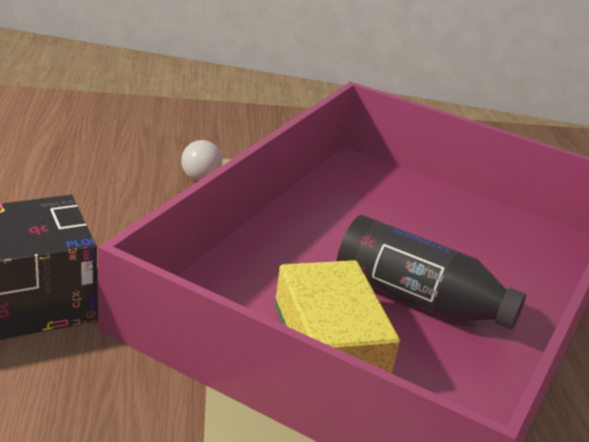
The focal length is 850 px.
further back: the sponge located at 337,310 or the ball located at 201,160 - the ball
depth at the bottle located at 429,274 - 66.2 centimeters
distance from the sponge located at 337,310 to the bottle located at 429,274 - 8.9 centimeters
